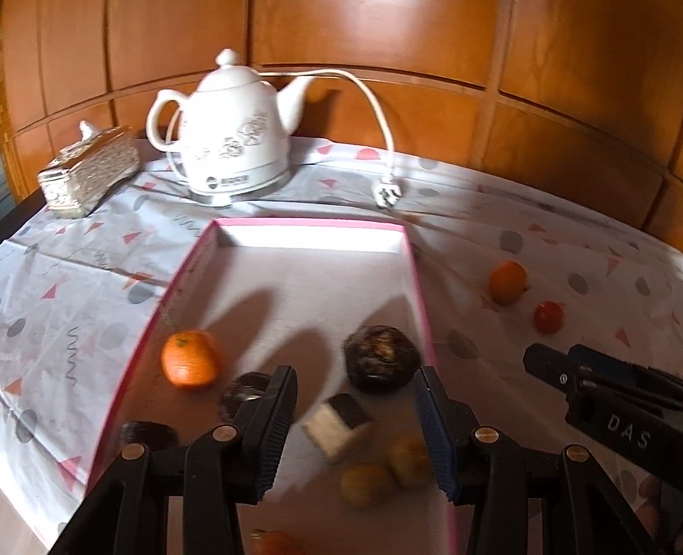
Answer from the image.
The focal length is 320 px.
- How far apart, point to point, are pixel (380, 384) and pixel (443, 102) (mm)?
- 418 millimetres
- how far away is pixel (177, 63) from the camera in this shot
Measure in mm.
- 436 millimetres
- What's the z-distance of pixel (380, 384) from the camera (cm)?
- 18.0 centimetres
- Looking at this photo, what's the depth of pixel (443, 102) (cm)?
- 40.7 centimetres
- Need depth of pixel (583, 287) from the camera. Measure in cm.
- 29.9 centimetres
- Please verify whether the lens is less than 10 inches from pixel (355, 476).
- Yes
